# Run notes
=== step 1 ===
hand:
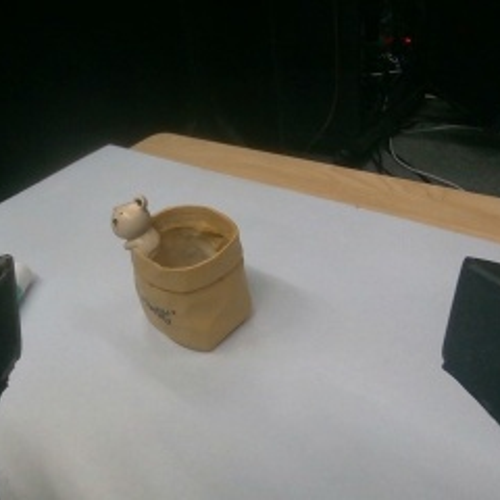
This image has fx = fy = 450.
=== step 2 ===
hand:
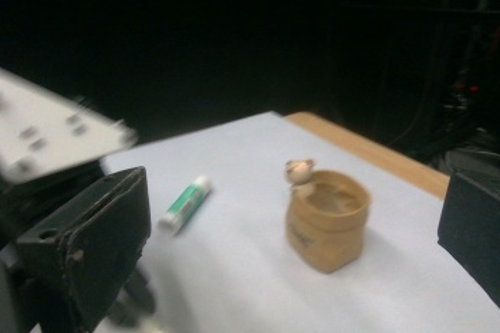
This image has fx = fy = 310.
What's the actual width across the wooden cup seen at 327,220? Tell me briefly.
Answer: roughly 0.081 m
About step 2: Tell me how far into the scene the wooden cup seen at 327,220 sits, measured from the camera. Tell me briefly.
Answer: Depth: 0.274 m.
